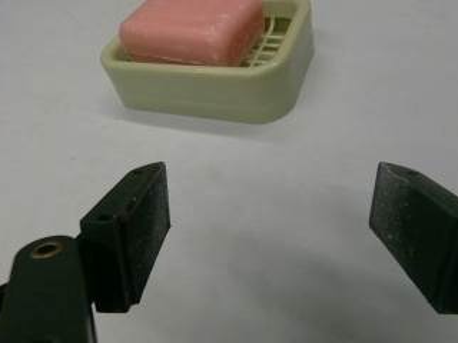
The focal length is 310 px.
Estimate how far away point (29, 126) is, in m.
0.220
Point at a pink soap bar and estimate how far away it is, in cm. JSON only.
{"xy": [199, 32], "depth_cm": 16.6}
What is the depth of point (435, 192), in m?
0.078
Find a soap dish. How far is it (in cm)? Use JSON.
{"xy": [248, 93], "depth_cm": 16.2}
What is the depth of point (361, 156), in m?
0.152
